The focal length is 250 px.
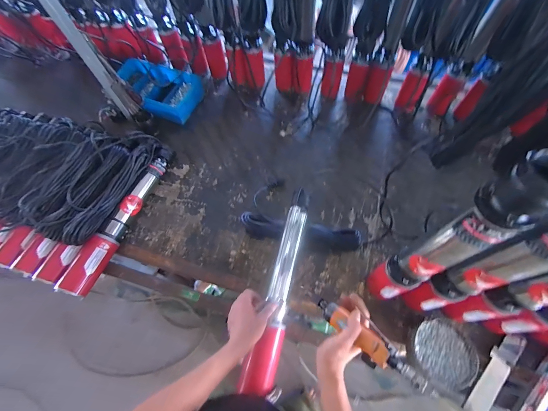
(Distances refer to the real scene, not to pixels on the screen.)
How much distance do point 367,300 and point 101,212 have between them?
0.79 meters

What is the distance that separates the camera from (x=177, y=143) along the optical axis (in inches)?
38.63

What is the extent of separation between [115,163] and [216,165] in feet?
1.05

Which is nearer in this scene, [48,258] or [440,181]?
[48,258]

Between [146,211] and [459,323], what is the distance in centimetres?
94.9

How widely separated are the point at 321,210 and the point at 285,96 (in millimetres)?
560

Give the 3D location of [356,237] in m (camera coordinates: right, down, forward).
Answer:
(0.228, 0.090, 0.706)

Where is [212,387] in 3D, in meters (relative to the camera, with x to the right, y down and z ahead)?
(-0.109, 0.322, 0.451)

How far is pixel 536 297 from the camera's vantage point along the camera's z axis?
1.422 feet

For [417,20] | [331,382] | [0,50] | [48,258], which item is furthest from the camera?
[0,50]

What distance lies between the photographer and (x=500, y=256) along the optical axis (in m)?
0.38

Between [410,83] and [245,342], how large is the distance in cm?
96.5

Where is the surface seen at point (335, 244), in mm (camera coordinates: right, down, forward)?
(178, 112, 730)

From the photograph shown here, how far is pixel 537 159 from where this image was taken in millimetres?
249

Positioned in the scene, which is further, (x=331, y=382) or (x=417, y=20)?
(x=417, y=20)

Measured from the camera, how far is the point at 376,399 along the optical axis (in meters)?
1.25

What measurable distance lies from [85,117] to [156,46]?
1.457 feet

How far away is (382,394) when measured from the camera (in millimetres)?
1254

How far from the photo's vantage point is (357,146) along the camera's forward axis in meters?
0.90

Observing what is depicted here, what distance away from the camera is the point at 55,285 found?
25.62 inches

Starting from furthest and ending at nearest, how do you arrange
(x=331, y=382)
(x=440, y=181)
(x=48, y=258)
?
(x=440, y=181)
(x=48, y=258)
(x=331, y=382)

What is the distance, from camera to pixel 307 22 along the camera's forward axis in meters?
0.85

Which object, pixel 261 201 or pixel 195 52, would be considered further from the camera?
pixel 195 52
